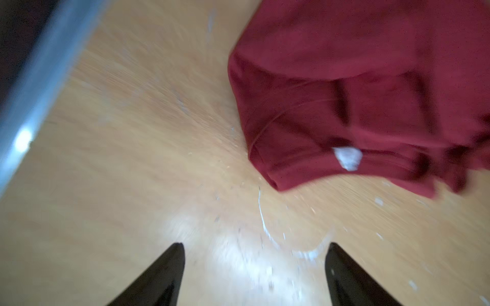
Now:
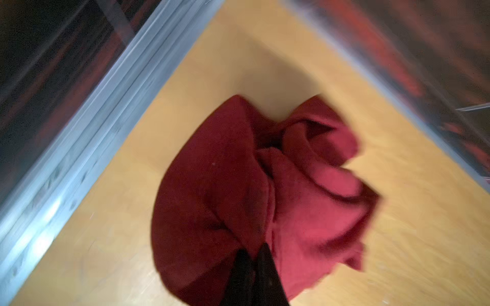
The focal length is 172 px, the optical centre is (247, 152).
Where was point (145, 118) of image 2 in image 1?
out of view
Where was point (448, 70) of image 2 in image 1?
out of view
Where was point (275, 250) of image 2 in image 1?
moved
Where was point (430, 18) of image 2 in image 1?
out of view
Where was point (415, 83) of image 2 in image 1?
out of view
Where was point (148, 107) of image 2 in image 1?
out of view
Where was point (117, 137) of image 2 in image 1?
out of view
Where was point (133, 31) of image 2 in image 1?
out of view
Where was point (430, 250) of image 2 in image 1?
out of view
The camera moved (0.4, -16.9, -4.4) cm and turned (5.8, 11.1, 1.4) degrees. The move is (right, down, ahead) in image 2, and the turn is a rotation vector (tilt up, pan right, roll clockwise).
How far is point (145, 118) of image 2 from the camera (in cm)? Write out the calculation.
Same point in image 1: out of view, so can't triangulate
Depth by eye ≈ 21.7 cm
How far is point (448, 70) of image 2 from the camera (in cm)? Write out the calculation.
Same point in image 1: out of view, so can't triangulate
Depth by eye ≈ 23.1 cm
